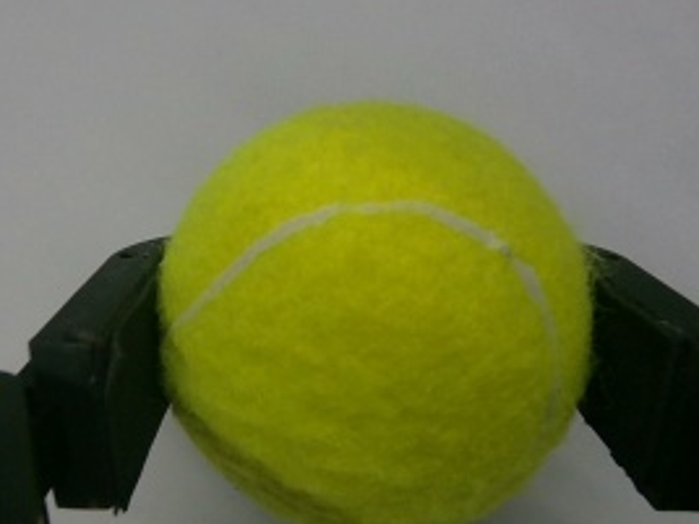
Which of the yellow tennis ball seen at <376, 321> and point <397, 27> is at the greater distance from the camera?
=> point <397, 27>
Is point <562, 280> set back farther from the camera than point <595, 256>? True or false?
=> false
At what distance from the camera does point <679, 447> appear (inches)?
=> around 2.8 in
Compute the depth of point <640, 444> in camera coordinates. In inches, please.
=> around 3.0 in
What is the true 3D distance from the yellow tennis ball seen at <376, 321> to point <595, 256> (inches)?
=> around 2.2 in
Out of point <329, 71> and point <582, 337>, which one is the farther away?
=> point <329, 71>
